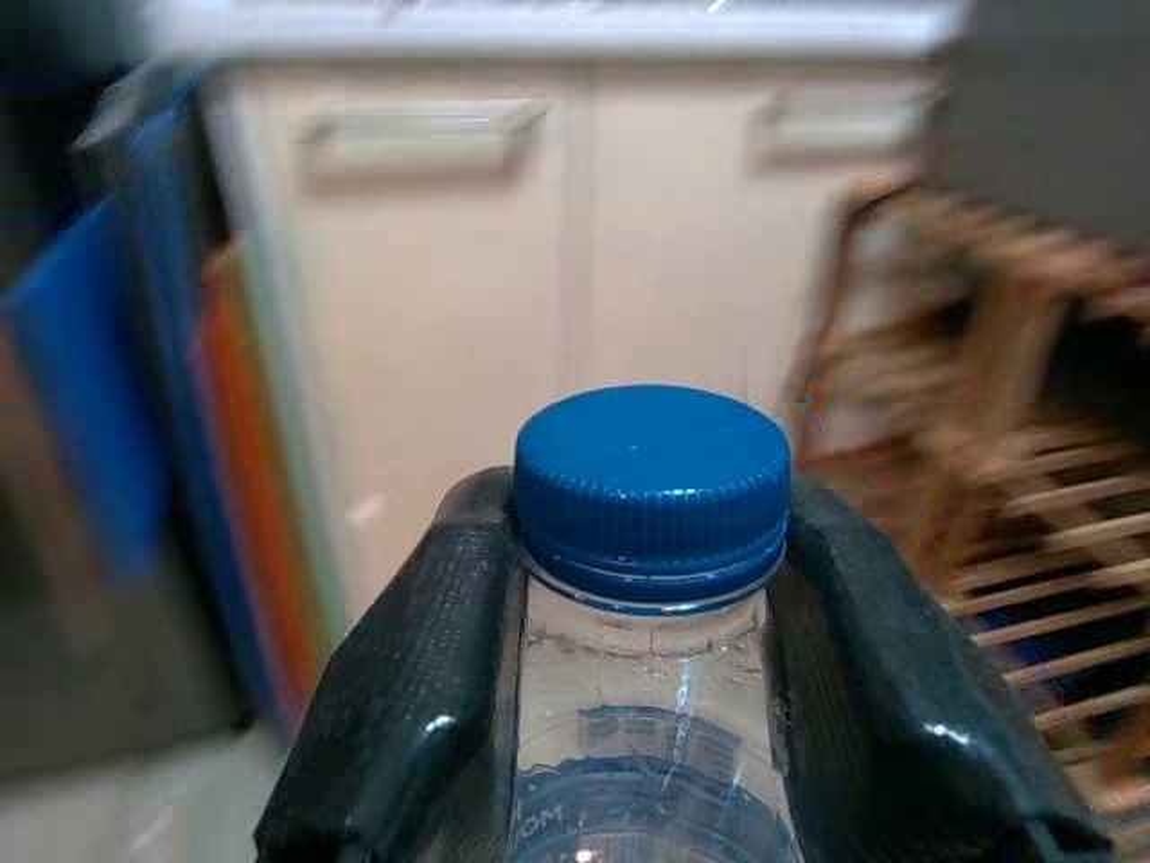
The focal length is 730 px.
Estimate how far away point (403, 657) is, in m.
0.058
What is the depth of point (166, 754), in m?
0.928
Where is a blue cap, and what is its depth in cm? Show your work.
Pixel: (653, 489)
Opposite edges: (514, 493), (787, 500)
Size in pixels = sqrt((787 - 514)^2 + (500 - 493)^2) = 273 px
Real size: about 2.7 cm
Distance from the camera = focal length * real size / size in pixels = 730 * 2.7 / 273 = 7.2 cm
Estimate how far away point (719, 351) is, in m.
0.880
